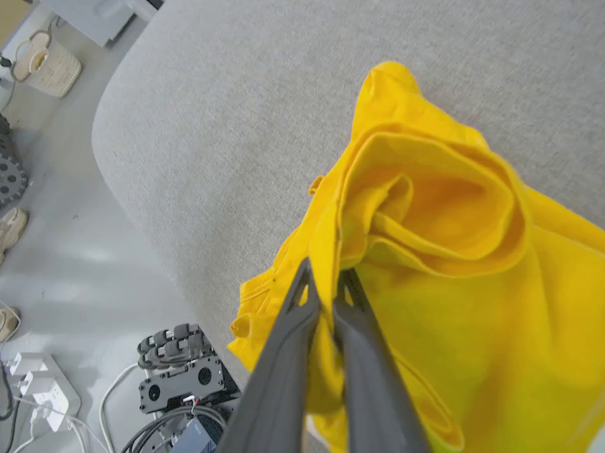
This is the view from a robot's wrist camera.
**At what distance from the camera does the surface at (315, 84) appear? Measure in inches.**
8.6

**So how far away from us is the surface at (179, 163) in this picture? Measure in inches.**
11.2

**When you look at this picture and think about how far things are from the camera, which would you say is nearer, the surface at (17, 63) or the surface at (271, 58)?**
surface at (271, 58)

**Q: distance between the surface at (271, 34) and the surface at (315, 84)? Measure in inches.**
3.2

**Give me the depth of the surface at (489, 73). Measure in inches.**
6.4

